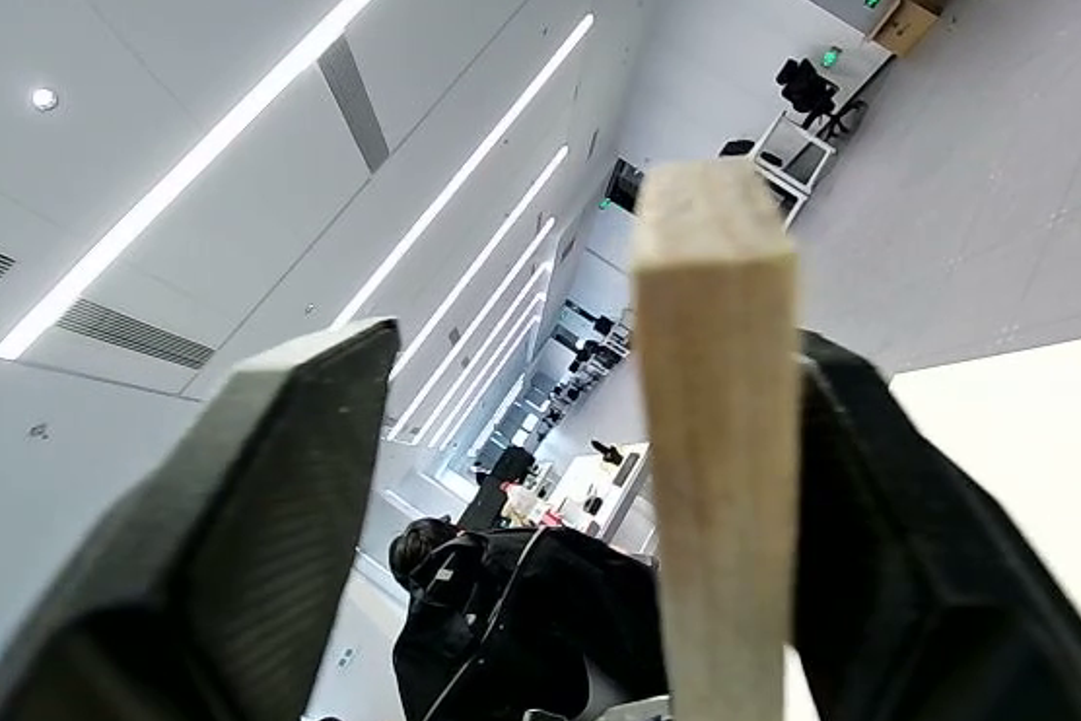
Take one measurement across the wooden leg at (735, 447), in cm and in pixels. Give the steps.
Real size ~ 1.5 cm
Edges: (650, 450), (799, 446)
Size in pixels = sqrt((799 - 650)**2 + (450 - 446)**2) = 149 px
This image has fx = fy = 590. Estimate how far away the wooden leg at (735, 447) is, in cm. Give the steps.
Depth = focal length * real size / size in pixels = 590 * 1.5 / 149 = 5.9 cm
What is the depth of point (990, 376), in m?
0.595
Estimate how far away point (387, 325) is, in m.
0.097
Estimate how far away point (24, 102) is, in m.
1.631
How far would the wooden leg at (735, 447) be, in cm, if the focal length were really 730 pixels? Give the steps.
Depth = focal length * real size / size in pixels = 730 * 1.5 / 149 = 7.3 cm
